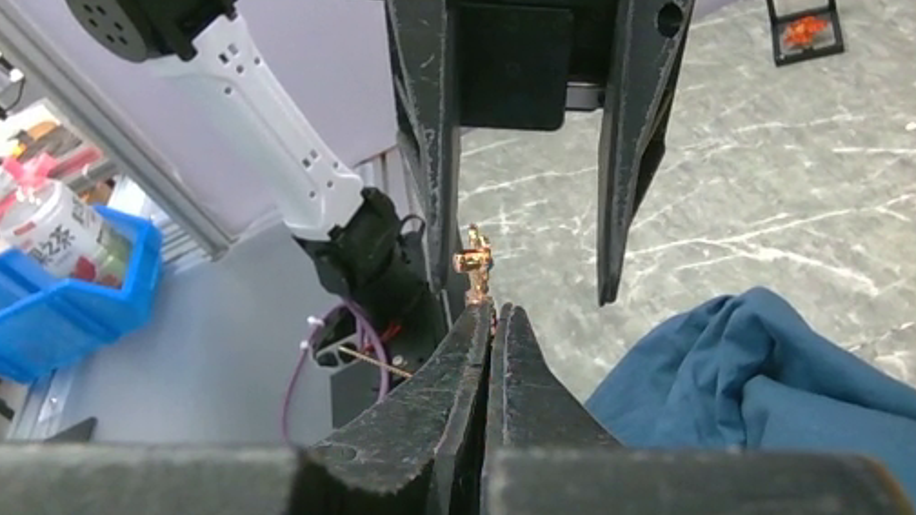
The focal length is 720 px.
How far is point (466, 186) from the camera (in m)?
0.84
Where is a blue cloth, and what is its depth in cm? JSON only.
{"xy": [735, 372], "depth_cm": 48.6}
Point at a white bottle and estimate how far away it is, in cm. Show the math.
Position in the image: (44, 221)
Edges: (29, 254), (82, 202)
Span in pixels = sqrt((82 - 29)^2 + (254 - 202)^2) = 74 px
Physical span: about 8.5 cm
Distance from the camera = focal length * physical span / span in pixels = 720 * 8.5 / 74 = 82.7 cm
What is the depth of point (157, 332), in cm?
88.6
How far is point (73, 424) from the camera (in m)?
0.83
